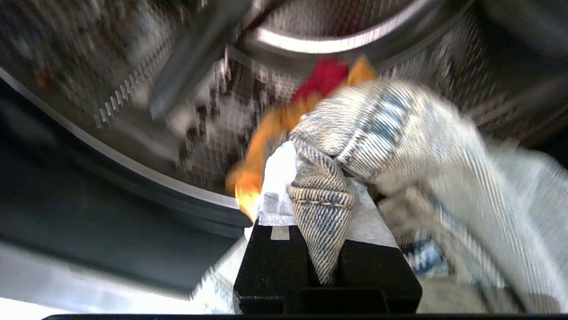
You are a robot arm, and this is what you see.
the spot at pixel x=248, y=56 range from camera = 24 inches.
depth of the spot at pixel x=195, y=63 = 20 inches.
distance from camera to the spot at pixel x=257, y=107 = 21 inches.
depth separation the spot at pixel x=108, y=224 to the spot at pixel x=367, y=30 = 13 inches.
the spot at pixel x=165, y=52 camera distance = 18 inches.
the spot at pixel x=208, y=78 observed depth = 21 inches.
